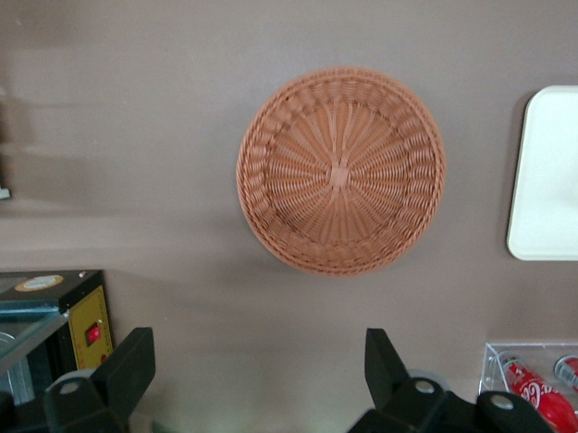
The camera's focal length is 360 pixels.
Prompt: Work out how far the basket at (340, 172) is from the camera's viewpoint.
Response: 54.5cm.

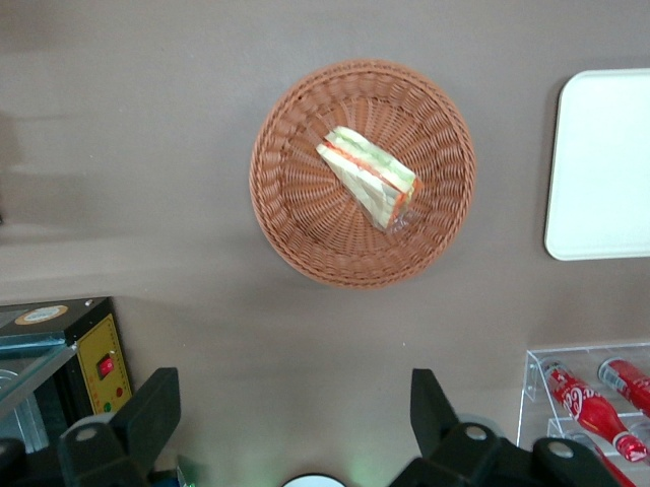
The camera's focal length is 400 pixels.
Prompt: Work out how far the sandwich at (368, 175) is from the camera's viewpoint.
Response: 46.2cm.

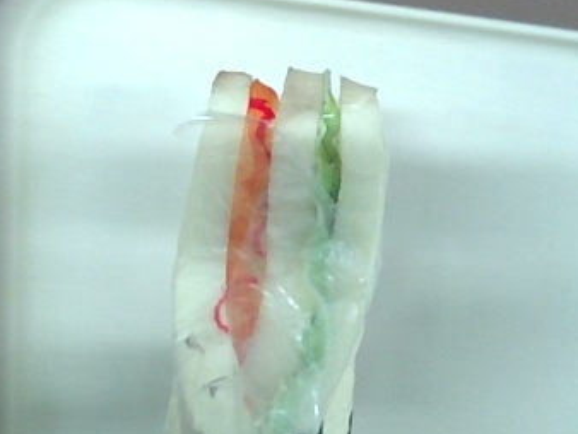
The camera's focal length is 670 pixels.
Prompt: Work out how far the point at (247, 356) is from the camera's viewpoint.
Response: 12.5cm.

